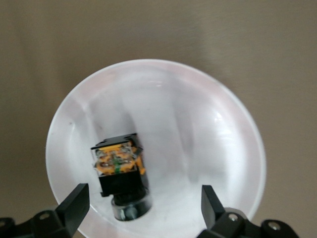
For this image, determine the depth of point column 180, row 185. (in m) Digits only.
0.176
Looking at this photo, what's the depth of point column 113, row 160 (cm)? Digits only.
15.2
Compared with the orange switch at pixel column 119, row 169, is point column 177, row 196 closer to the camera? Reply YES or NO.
NO
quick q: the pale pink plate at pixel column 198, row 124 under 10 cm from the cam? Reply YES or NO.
NO
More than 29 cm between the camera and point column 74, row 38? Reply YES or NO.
NO
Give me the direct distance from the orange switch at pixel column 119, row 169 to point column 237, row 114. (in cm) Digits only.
10.2
